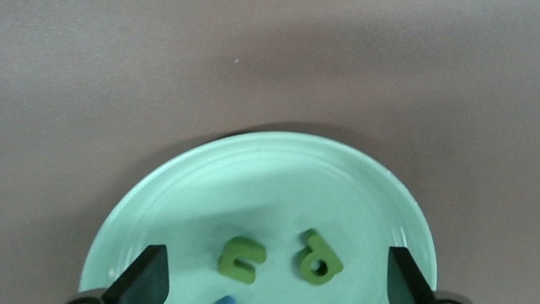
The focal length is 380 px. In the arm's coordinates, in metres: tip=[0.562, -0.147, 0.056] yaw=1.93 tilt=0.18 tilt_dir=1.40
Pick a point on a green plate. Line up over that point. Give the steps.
Green plate: pixel (266, 188)
Where the gripper would land: (268, 214)
Error right in the picture ~ 0.000 m
Error up in the picture ~ 0.017 m
Picture right, in the arm's axes = (cos(yaw), sin(yaw)) = (cos(1.93), sin(1.93)) = (-0.352, 0.936)
Picture up, in the arm's axes = (-sin(yaw), cos(yaw)) = (-0.936, -0.352)
Move = error right * picture right + error up * picture up = 0.000 * (-0.352, 0.936) + 0.017 * (-0.936, -0.352) = (-0.016, -0.006) m
Goal = tip + move = (0.562, -0.147) + (-0.016, -0.006) = (0.546, -0.153) m
Distance to move = sqrt((-0.016)**2 + (-0.006)**2) = 0.017 m
Already lined up (within 0.02 m)? 0.017 < 0.02, so yes
